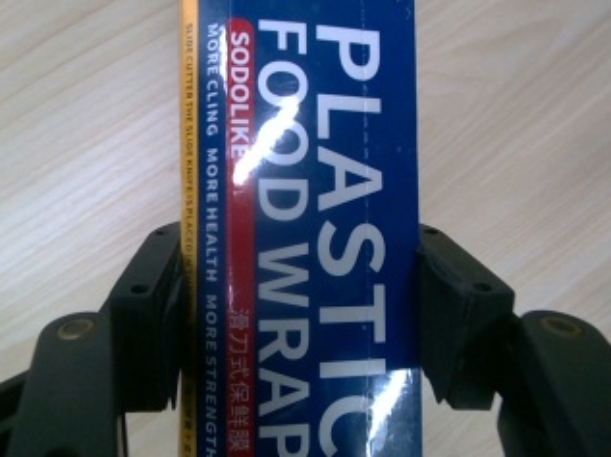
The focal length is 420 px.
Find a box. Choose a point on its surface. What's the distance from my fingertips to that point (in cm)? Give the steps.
Where the fingertips would meet: at (288, 253), depth ≈ 11.4 cm
Box: at (301, 378), depth ≈ 8.4 cm
Forward = object depth - fingertip depth = 8.4 - 11.4 = -3.0 cm
Right of the fingertips ≈ 0.0 cm
Down from the fingertips ≈ 2.3 cm
Total distance = √(forward² + right² + down²) = √((-3.0)² + 0.0² + 2.3²) = 3.8 cm
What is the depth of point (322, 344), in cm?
8.5
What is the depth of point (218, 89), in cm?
8.7
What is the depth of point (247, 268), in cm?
8.4
